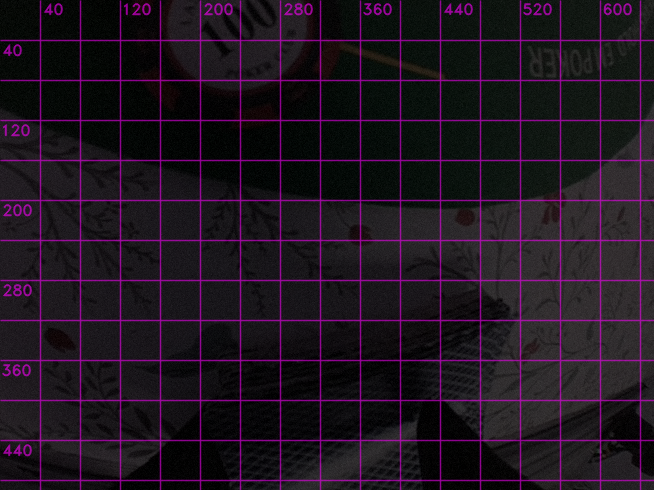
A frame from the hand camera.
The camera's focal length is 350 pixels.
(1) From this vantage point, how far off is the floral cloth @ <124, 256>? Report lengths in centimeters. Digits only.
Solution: 7
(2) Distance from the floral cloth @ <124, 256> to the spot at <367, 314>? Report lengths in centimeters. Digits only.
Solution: 7
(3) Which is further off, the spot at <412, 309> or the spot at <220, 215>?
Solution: spot at <412, 309>
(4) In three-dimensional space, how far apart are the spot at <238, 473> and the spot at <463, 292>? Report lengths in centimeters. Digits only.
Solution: 9
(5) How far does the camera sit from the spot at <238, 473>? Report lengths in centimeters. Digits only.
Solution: 7
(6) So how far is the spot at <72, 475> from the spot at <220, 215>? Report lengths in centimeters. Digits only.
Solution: 11
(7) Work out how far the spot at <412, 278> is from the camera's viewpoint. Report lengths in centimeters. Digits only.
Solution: 10
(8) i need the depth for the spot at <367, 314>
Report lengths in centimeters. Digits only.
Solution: 10
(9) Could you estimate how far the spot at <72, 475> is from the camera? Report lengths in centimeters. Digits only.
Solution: 8
